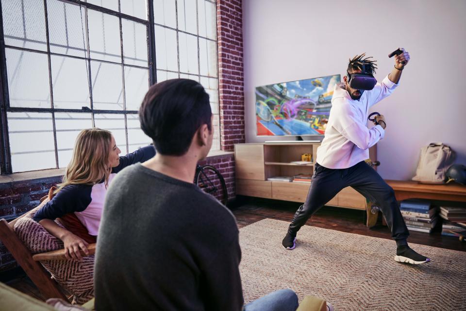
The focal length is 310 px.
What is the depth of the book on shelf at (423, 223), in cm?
317.6
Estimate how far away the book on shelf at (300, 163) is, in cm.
399.2
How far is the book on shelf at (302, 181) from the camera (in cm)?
397.5
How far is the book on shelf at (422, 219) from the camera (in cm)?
318.2
